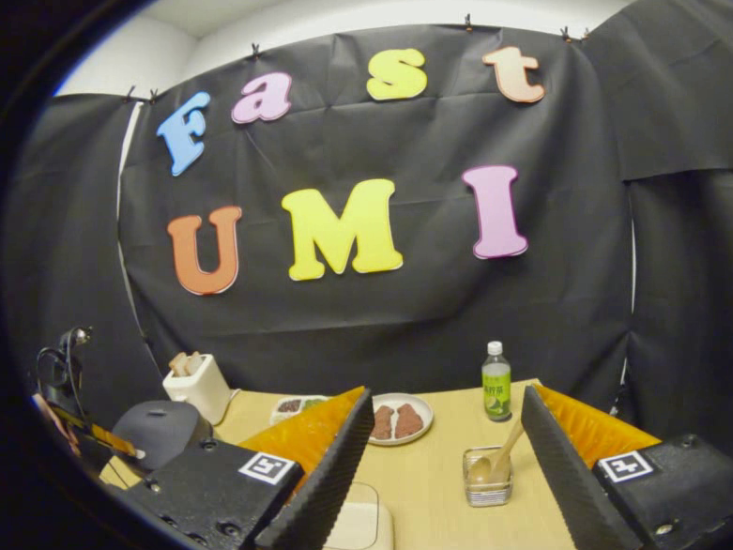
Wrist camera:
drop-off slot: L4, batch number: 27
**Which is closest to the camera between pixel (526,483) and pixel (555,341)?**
pixel (526,483)

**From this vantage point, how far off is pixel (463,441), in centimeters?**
~52.9 cm

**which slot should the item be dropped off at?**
slot L4

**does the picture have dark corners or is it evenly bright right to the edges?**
dark, rounded edge on the left side

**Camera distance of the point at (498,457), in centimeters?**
~35.5 cm

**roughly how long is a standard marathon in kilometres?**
about 42 km

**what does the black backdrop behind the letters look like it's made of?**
it looks like a sheet of black fabric.

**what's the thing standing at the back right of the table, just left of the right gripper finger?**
a plastic drink bottle

